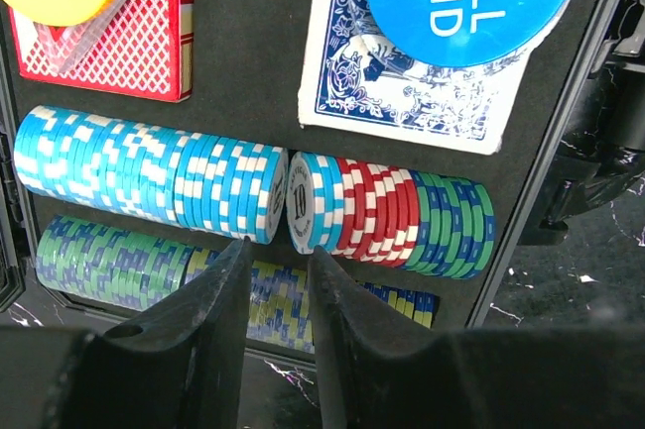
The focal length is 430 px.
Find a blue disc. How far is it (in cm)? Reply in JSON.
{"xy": [462, 7], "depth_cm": 10.6}
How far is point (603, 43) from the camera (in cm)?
12.2
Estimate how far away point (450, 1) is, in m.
0.106
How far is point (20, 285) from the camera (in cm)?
21.3
